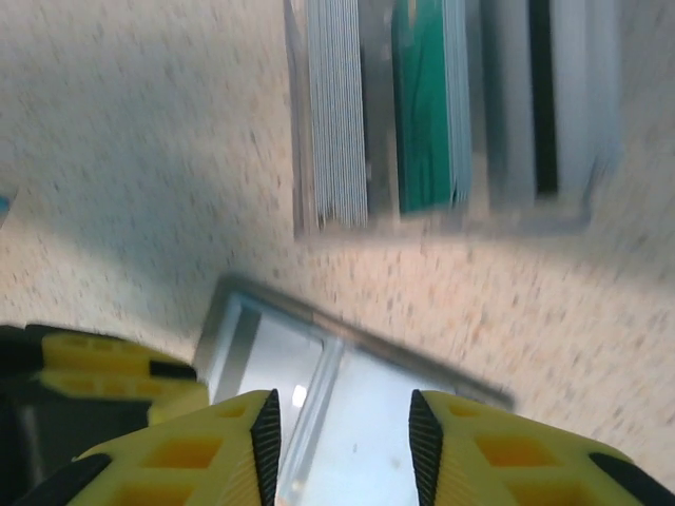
**Question:** What depth does the camera see the spot at <88, 302> at?
**Answer:** Approx. 10.6 inches

**Question:** How far away does the teal credit cards at <422, 105> sit from the point where this was shot?
**Answer:** Approx. 5.5 inches

**Question:** Camera distance of the spot at <467, 121>?
**Answer:** Approx. 4.8 inches

**Question:** Say the depth of the spot at <64, 158>.
**Answer:** Approx. 10.8 inches

**Question:** How far away does the spot at <158, 84> sit from the point where this was shot?
**Answer:** Approx. 9.6 inches

**Question:** depth of the spot at <53, 20> relative to the spot at <632, 131>, how much more
**Answer:** Approx. 4.4 inches

